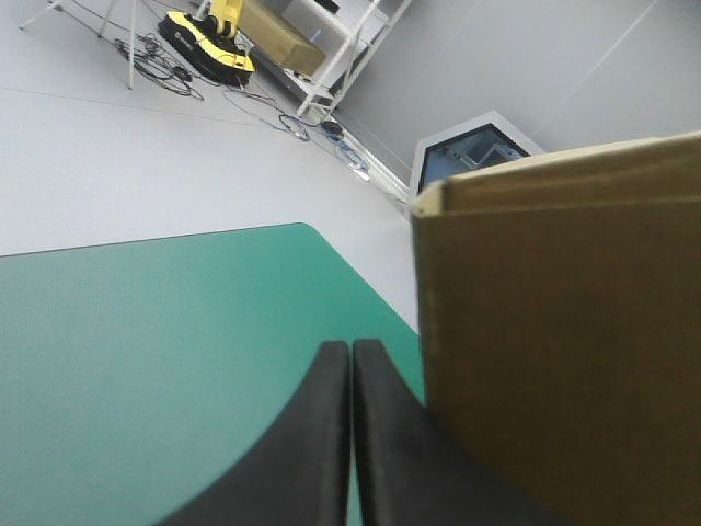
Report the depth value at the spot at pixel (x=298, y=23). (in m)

about 5.38 m

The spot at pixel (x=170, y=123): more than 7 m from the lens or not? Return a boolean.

false

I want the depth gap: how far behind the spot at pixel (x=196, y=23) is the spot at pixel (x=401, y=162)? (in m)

about 0.93 m

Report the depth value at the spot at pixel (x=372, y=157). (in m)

about 5.26 m

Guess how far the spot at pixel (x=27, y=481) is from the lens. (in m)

about 0.38 m

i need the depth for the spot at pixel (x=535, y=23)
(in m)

about 4.10 m

